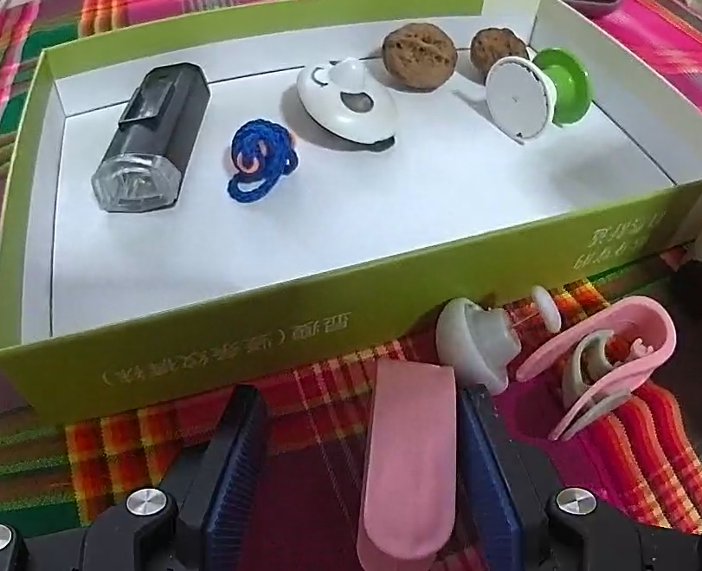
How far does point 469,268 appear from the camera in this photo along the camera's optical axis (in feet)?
0.410

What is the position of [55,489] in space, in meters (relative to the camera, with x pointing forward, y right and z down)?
(0.110, -0.073, 0.051)

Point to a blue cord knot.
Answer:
(259, 158)

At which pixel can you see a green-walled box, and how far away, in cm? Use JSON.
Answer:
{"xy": [220, 318], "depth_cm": 10.8}

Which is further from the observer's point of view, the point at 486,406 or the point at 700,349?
the point at 700,349

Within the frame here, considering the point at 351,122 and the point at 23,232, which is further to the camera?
the point at 351,122

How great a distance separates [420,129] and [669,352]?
0.124 m

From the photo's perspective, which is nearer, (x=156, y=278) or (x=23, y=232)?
(x=23, y=232)

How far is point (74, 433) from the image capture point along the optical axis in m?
0.119

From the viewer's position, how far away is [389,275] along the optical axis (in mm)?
116

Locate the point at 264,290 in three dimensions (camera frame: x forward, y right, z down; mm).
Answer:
(106, -17, 1)

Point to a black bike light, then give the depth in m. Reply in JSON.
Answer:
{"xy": [151, 137], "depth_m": 0.158}

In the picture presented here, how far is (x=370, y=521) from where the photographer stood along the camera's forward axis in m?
0.094

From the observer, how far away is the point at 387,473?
0.098 m

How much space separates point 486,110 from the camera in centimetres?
21.1

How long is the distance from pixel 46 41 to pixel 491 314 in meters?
0.283

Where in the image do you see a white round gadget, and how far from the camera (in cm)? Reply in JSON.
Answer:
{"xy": [347, 104], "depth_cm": 17.8}

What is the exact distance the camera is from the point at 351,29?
214 mm

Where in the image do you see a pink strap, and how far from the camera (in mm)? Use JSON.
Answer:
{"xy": [407, 472], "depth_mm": 97}

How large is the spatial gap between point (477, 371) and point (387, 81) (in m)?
0.147

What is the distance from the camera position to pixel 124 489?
0.370ft

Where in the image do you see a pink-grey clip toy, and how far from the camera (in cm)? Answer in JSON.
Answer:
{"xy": [606, 358], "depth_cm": 12.7}

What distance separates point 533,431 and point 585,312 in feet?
0.143
